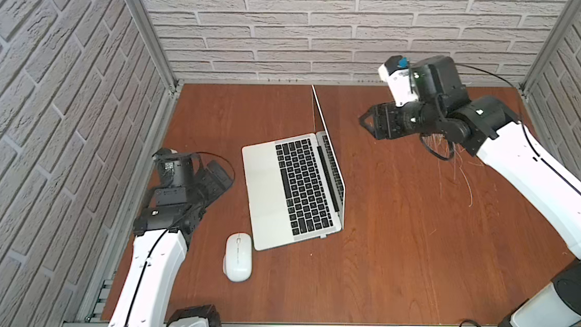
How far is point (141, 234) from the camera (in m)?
0.542
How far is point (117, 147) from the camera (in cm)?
96.8
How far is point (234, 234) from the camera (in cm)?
89.9
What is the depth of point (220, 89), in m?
1.228
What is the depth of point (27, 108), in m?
0.668
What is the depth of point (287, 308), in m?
0.814
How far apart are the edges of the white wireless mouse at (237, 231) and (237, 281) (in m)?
0.109
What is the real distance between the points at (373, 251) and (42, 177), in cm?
70.3
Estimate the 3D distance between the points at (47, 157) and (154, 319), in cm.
46.2
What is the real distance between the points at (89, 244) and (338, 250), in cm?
57.9
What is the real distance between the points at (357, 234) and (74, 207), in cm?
63.4
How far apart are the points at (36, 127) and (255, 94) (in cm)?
60.3
